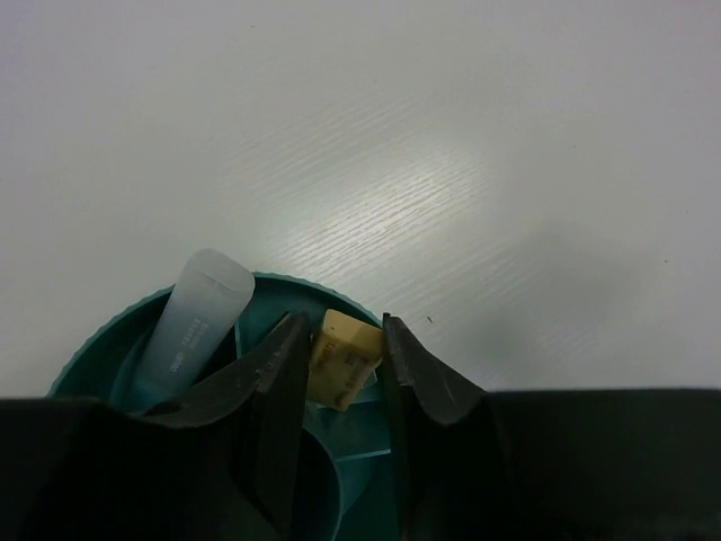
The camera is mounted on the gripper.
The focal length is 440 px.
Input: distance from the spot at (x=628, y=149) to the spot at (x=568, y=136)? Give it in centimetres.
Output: 4.9
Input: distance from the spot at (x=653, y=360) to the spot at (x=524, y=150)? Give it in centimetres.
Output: 17.4
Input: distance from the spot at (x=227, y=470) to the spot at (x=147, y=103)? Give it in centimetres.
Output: 24.2
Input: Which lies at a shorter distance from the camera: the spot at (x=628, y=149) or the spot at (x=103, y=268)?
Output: spot at (x=103, y=268)
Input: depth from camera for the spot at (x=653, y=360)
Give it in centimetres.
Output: 30.9
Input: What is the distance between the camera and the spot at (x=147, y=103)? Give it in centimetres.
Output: 24.5
